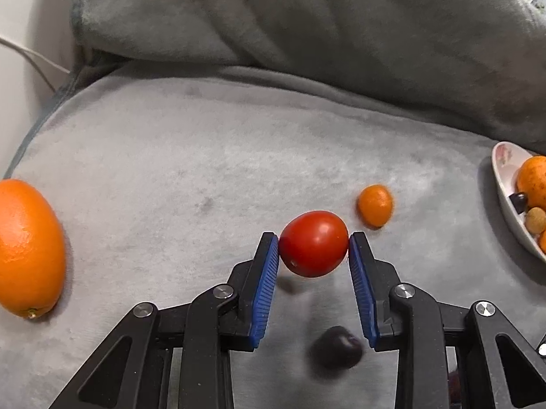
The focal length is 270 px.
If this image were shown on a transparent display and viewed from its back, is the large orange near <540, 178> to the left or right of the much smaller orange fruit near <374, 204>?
left
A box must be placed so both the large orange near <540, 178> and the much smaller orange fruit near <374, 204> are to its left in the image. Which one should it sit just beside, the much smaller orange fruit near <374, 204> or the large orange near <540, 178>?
the large orange
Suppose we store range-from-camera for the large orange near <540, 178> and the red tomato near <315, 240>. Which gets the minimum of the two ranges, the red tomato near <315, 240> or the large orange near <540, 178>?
the red tomato
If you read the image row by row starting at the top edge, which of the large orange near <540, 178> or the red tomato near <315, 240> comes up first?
the large orange
